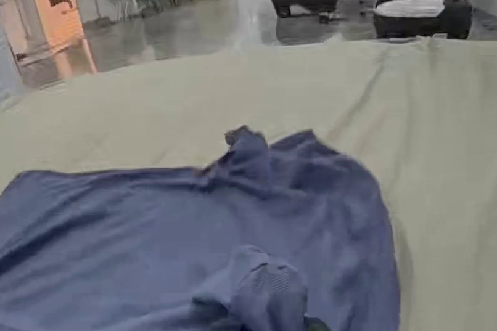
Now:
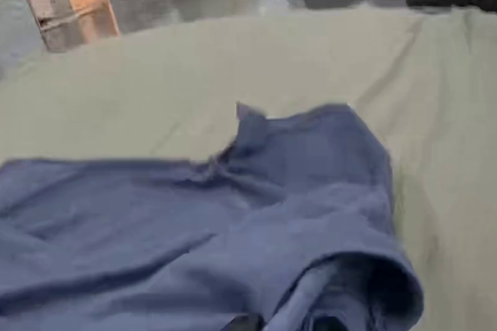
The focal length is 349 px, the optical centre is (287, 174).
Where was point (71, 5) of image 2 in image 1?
[47, 40]
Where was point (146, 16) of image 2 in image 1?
[122, 52]
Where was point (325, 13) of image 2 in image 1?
[298, 46]
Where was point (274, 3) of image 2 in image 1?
[247, 38]
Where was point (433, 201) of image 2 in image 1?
[403, 216]
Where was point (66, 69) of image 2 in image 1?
[47, 105]
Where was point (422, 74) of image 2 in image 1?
[390, 101]
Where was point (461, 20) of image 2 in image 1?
[427, 48]
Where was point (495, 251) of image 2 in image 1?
[464, 258]
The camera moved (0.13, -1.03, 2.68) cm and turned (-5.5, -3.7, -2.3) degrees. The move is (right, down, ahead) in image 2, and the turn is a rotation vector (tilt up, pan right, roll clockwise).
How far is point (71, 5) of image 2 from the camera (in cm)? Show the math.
Match in image 1: (47, 40)
Lens distortion: too large to triangulate
Estimated depth ~ 608.2 cm
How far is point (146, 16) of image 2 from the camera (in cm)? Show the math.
Match in image 1: (122, 52)
Lens distortion: too large to triangulate
Estimated depth ~ 366.1 cm
